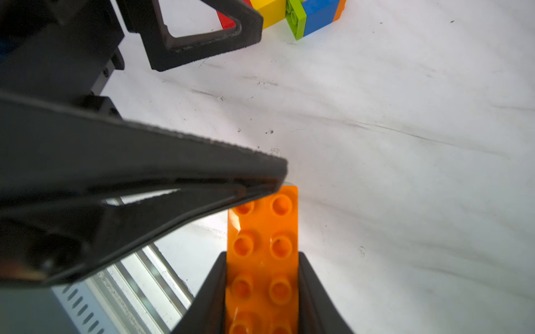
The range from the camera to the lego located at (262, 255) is seventy-eight millimetres.
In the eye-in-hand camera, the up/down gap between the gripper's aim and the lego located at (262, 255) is twenty millimetres up.
